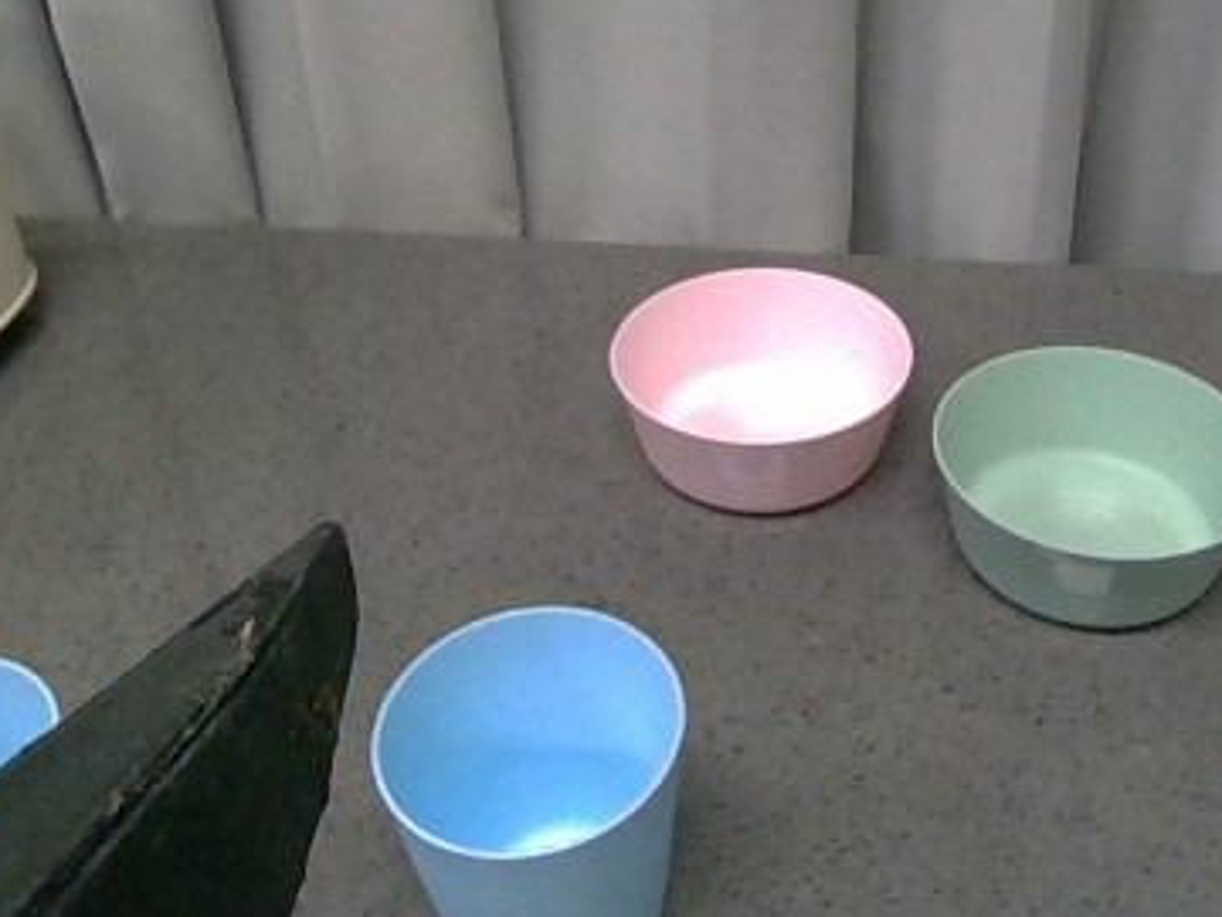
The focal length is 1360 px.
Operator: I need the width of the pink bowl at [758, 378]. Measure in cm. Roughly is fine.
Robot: Probably around 11 cm.
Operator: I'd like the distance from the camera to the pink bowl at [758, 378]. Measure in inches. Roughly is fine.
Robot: Roughly 23 in.
